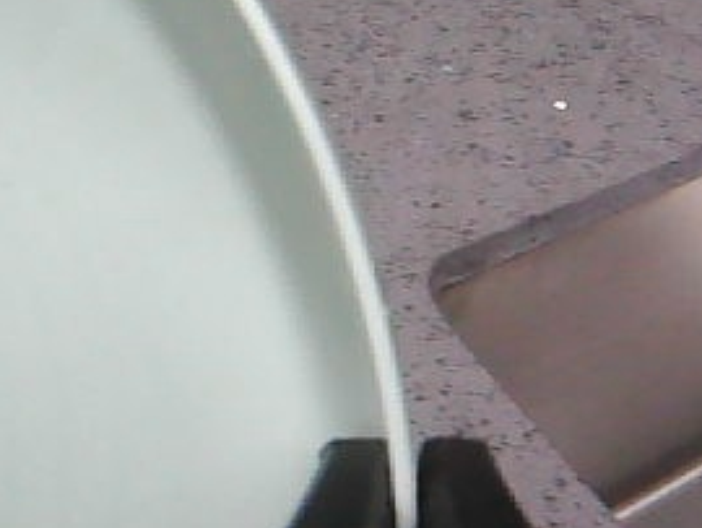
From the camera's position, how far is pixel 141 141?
13.9 cm

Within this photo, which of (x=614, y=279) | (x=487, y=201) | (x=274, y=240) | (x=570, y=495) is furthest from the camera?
(x=614, y=279)

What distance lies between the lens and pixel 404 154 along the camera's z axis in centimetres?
41.2

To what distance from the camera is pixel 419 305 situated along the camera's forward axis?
365mm

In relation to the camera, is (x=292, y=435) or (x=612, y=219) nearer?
(x=292, y=435)

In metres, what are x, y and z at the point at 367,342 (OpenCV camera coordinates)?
(0.002, 0.008, 0.125)

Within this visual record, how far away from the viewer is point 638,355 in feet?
1.578

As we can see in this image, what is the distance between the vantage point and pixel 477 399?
342 millimetres

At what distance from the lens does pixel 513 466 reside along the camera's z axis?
1.073 feet

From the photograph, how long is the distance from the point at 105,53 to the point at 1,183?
0.063 ft

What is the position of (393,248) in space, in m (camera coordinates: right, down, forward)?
(0.013, -0.005, 0.381)

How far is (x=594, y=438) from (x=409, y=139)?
16.1 centimetres

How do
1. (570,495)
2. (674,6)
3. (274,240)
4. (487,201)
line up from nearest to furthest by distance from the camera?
(274,240) → (570,495) → (487,201) → (674,6)

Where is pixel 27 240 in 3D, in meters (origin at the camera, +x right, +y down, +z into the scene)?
(-0.036, -0.003, 0.144)

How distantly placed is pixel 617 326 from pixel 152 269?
13.30 inches

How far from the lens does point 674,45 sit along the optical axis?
46.2cm

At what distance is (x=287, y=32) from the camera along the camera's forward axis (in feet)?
1.320

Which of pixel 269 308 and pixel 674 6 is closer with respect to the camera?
pixel 269 308

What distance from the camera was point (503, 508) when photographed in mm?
101

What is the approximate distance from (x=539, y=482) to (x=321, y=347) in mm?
202

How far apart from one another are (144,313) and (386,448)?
1.57 inches

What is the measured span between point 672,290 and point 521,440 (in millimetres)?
151

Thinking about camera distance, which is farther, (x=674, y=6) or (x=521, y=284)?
(x=674, y=6)
